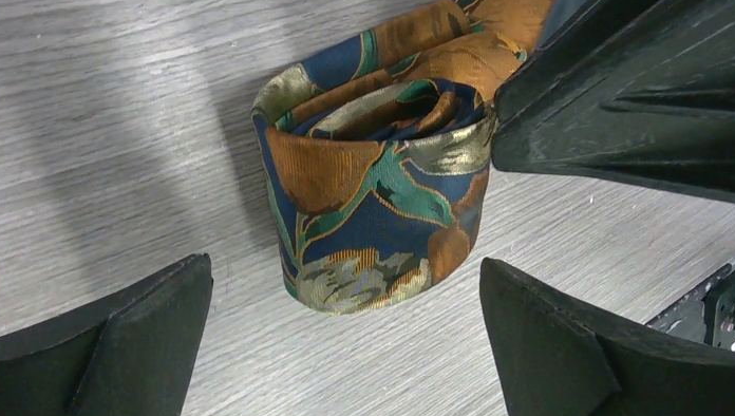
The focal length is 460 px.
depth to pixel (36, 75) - 132 mm
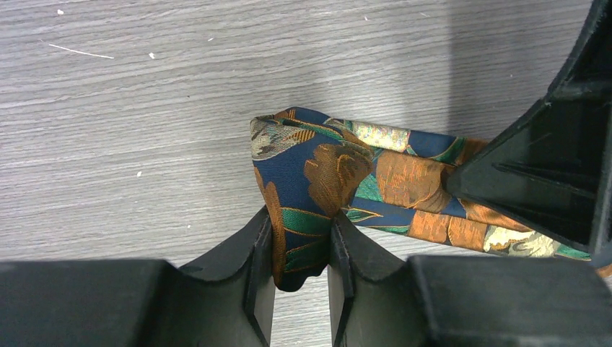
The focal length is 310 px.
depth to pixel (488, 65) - 189 mm
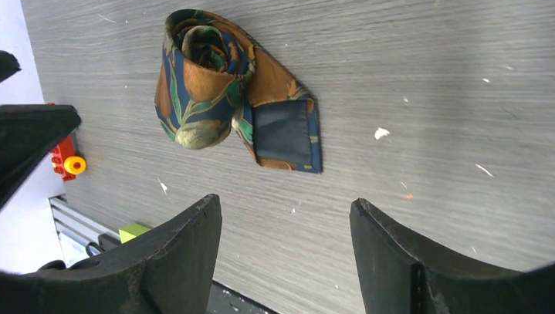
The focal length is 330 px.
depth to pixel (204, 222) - 125 mm
